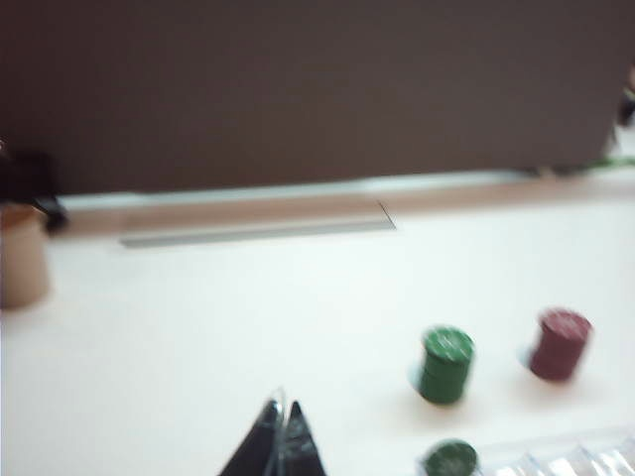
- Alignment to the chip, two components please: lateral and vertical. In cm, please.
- Right: 9.0cm; down: 18.9cm
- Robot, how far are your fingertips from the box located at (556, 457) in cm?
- Roughly 31.5cm
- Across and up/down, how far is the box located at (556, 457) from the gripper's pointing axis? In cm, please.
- Right: 17.4cm; down: 21.8cm
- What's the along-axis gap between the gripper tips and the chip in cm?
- Roughly 12.6cm
